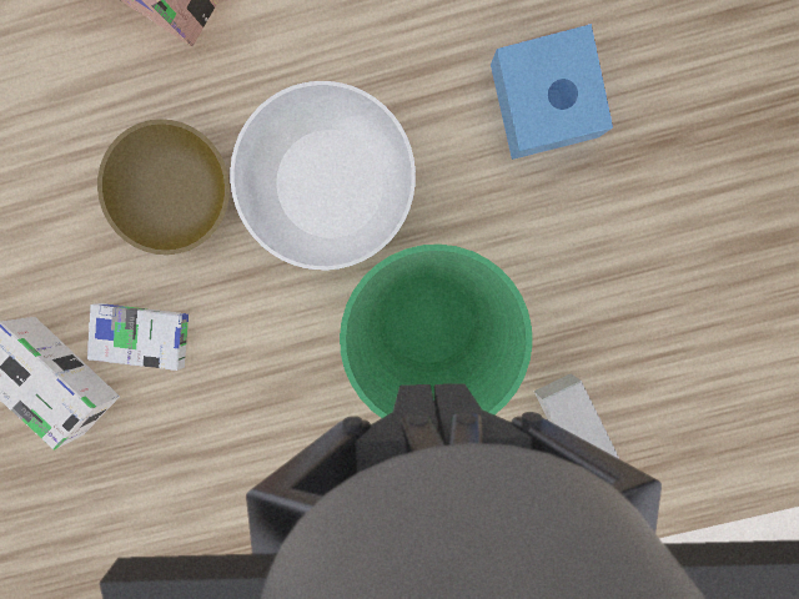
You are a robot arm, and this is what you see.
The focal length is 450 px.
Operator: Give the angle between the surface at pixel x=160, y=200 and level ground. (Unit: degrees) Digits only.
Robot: 0
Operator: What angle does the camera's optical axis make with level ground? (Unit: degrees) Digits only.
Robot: 86
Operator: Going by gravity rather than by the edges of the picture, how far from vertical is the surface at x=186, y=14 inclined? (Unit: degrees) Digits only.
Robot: 0
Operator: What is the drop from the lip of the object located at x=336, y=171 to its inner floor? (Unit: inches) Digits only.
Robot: 0.9
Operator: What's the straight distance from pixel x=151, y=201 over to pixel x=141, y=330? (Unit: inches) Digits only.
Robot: 3.3
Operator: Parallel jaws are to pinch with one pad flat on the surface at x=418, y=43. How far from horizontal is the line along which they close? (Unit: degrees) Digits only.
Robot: 90
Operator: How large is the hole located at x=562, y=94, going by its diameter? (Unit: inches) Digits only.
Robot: 0.7
